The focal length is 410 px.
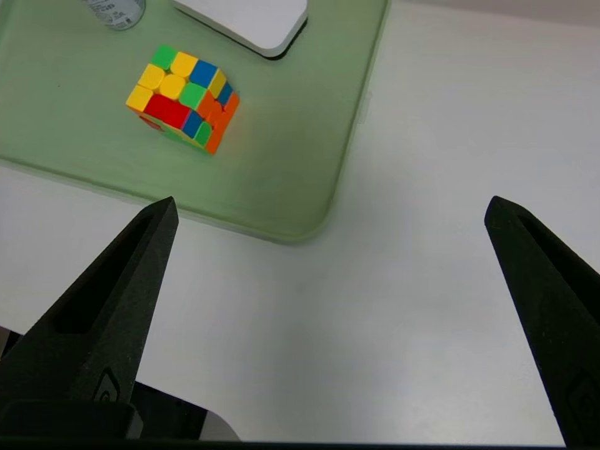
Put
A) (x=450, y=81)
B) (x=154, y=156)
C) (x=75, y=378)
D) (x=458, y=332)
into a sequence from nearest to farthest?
(x=75, y=378) → (x=458, y=332) → (x=450, y=81) → (x=154, y=156)

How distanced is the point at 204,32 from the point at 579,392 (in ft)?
1.259

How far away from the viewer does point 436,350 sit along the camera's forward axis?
0.293m

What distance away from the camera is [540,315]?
0.091 m

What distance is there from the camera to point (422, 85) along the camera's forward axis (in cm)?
32.8

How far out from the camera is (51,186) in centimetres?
37.1

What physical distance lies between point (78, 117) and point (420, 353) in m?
0.363

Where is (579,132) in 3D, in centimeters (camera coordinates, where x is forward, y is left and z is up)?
(30.2, -20.7, 6.9)

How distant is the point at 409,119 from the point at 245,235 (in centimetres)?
16.2

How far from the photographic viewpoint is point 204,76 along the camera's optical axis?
0.973ft

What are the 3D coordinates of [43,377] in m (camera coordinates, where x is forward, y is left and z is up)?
(0.064, 0.041, -0.025)

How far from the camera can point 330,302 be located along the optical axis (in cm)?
31.1

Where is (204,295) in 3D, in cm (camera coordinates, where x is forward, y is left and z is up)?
(32.9, 7.8, -5.8)

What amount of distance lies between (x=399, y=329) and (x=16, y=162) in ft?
1.240

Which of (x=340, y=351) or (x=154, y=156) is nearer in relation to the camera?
(x=340, y=351)

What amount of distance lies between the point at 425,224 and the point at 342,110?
0.114 m

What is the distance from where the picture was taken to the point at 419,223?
1.018 feet

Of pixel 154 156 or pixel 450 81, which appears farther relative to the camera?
pixel 154 156

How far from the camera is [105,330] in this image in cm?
7.4

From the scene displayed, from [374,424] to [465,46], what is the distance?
301mm

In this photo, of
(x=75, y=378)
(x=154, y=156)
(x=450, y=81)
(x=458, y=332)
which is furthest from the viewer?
(x=154, y=156)

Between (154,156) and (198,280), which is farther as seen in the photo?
(154,156)

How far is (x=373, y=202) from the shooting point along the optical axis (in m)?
0.319
